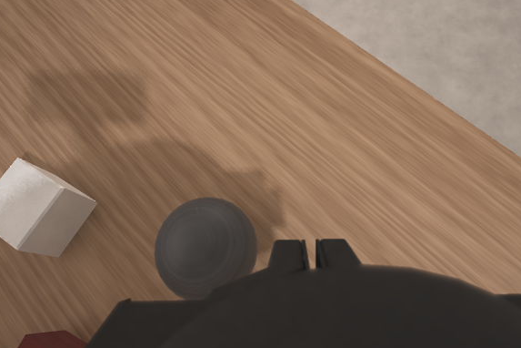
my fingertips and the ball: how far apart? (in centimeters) 7.6
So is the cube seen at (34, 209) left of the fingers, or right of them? left
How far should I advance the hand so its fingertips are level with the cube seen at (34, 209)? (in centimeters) 9.1
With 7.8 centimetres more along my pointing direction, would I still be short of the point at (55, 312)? Yes.
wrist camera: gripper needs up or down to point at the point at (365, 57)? up
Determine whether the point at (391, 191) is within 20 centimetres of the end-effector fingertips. Yes.
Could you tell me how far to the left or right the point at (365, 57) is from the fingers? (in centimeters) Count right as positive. +5.2
